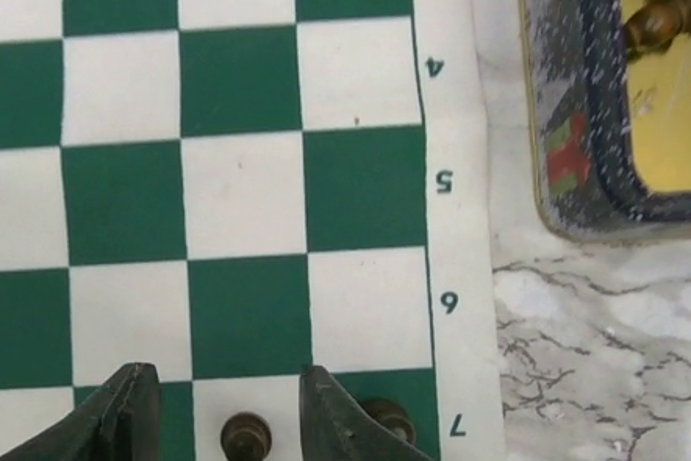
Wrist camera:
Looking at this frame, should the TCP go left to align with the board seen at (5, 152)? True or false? true
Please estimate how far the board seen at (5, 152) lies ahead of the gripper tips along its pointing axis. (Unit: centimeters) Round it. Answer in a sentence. Only counting the approach direction, the board seen at (5, 152) is forward of the fingertip plane by 9 cm.
